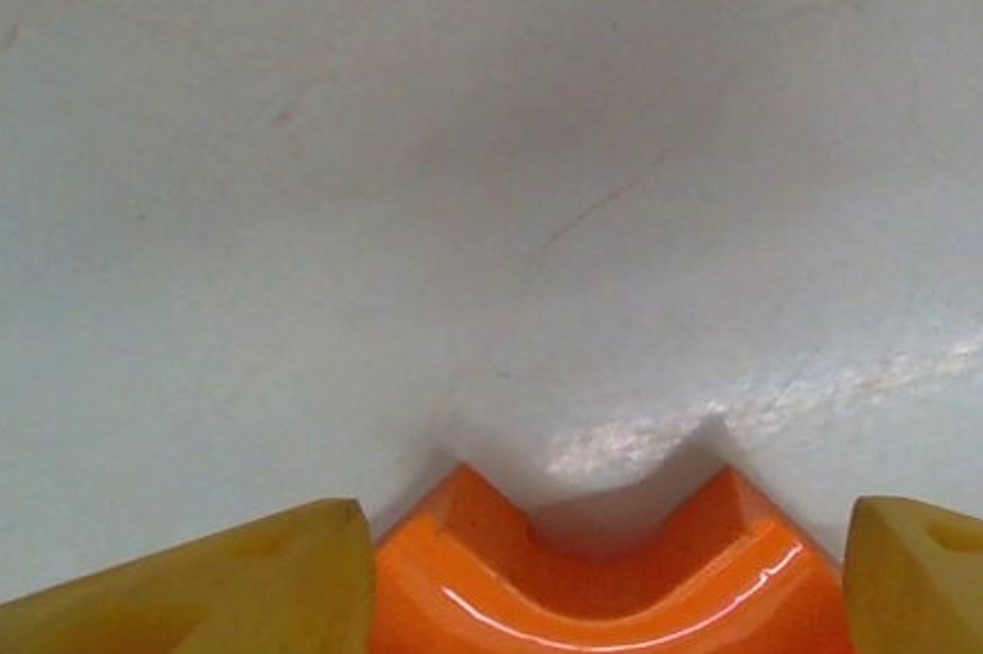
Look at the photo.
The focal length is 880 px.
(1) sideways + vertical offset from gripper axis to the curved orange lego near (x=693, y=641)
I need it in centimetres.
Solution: right: 1.5 and down: 5.3
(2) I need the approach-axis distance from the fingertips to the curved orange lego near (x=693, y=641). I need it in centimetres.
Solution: 3.0
